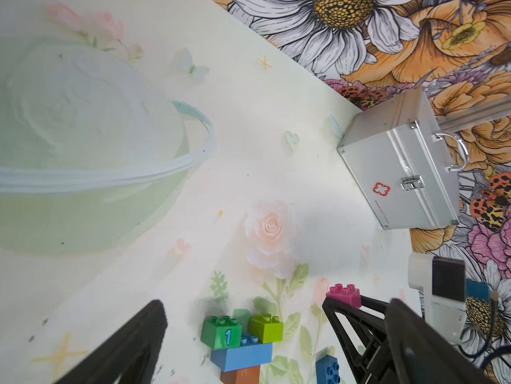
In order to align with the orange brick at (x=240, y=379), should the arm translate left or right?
Left!
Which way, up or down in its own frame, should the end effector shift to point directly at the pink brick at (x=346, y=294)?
In the end effector's frame, pointing straight at the pink brick at (x=346, y=294) requires the gripper to move down.
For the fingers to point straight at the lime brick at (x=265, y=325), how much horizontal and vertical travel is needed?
The move is 1.5 centimetres to the left and 17.9 centimetres down.
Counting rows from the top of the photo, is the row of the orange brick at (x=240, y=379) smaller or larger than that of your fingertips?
The row number is larger for the orange brick at (x=240, y=379).
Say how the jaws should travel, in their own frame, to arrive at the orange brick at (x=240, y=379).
Using the gripper's own axes, the move from the fingertips to the orange brick at (x=240, y=379) is 4.0 centimetres to the left, 19.6 centimetres down and 6.7 centimetres forward.
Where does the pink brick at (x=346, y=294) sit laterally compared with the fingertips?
From here, 8.5 centimetres to the right.
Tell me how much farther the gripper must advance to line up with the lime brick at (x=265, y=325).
11.2 centimetres from the fingertips.
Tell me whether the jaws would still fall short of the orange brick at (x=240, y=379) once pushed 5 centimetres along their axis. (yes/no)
yes
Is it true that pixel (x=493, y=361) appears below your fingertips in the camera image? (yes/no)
Yes.
